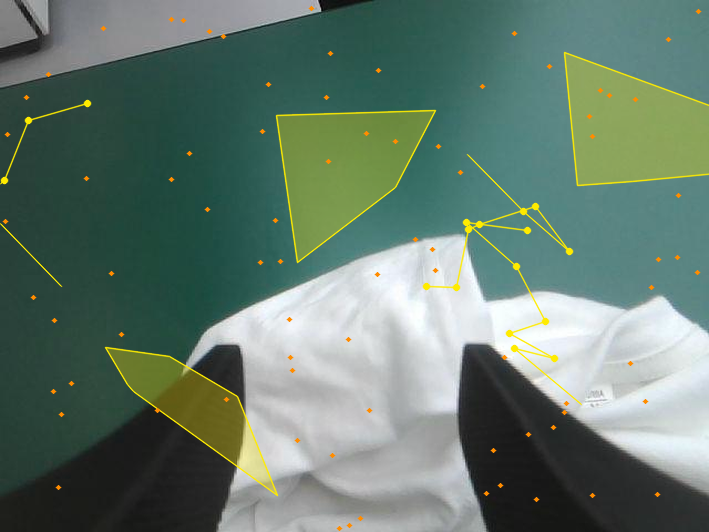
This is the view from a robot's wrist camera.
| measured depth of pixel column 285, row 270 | 298 mm |
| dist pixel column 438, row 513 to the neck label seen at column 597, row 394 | 87 mm |
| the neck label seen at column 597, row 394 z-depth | 240 mm |
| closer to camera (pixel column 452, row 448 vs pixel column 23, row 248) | Pixel column 452, row 448 |
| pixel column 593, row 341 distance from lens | 254 mm |
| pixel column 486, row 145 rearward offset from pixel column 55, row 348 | 48 mm |
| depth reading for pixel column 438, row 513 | 214 mm |
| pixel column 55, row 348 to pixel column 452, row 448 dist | 206 mm |
